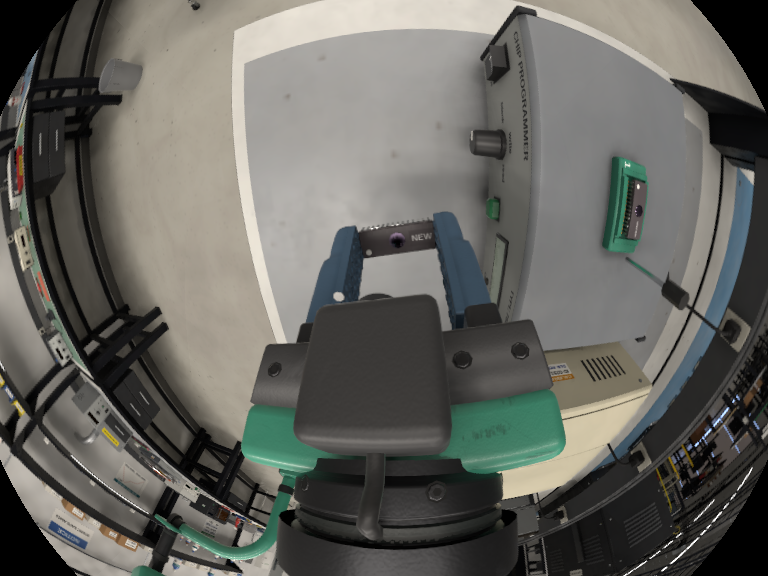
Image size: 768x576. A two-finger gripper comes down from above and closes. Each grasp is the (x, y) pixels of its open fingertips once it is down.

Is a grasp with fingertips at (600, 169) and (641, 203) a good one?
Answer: Yes

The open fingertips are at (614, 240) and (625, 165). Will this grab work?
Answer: No

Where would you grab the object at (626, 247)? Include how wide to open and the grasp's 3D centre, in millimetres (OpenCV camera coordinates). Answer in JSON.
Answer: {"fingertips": [[592, 198], [652, 179]], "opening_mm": 68, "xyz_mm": [156, -65, 101]}

